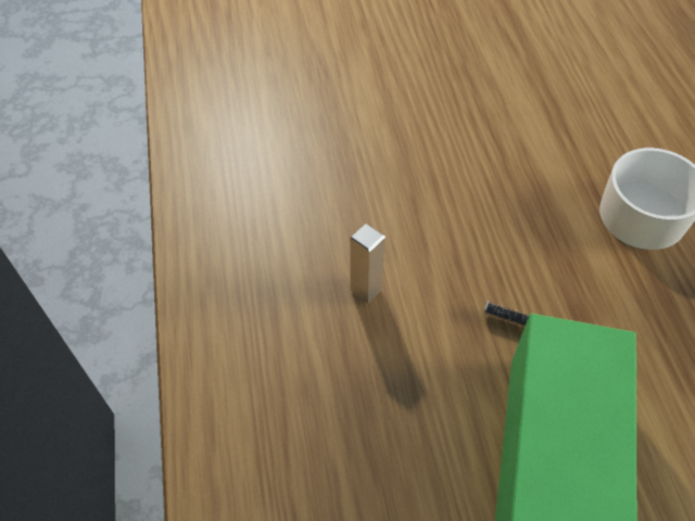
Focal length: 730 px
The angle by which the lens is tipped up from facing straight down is 35°.
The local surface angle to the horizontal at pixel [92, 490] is 90°.
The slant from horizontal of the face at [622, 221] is 87°.
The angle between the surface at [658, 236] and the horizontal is 87°.
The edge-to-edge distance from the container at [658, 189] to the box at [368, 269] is 13.7 cm.
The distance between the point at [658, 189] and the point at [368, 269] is 19.3 cm.
